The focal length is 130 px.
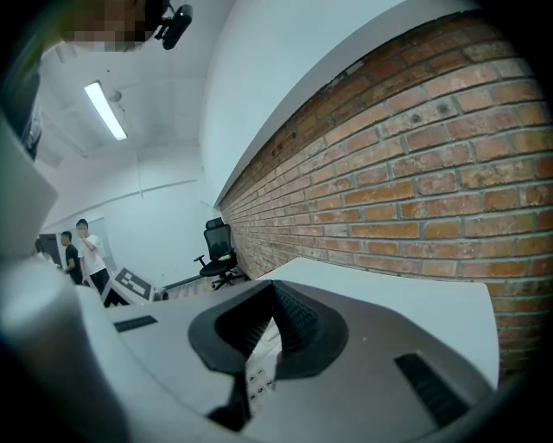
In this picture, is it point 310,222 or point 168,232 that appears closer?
point 310,222

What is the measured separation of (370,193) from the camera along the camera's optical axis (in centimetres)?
35.9

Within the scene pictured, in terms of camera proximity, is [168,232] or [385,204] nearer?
[385,204]

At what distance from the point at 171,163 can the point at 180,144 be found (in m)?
0.53

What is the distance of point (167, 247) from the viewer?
2171 mm

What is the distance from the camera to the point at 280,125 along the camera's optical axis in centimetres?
52.8

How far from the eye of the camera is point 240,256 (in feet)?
6.95

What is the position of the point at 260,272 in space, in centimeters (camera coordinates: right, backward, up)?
(-19.0, -145.0, -62.1)

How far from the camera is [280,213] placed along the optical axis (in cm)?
80.9

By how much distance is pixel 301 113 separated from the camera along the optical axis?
0.47m

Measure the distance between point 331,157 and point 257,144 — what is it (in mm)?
428

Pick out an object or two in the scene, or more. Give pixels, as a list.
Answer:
- keypad (257, 371)

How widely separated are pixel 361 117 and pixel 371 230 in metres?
0.37

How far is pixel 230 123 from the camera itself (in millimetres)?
790

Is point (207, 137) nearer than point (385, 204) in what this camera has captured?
No

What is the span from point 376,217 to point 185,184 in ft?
10.47

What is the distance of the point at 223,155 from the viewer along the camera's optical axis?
107.7 centimetres

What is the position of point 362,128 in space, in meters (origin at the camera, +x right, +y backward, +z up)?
(0.265, -0.314, 0.283)
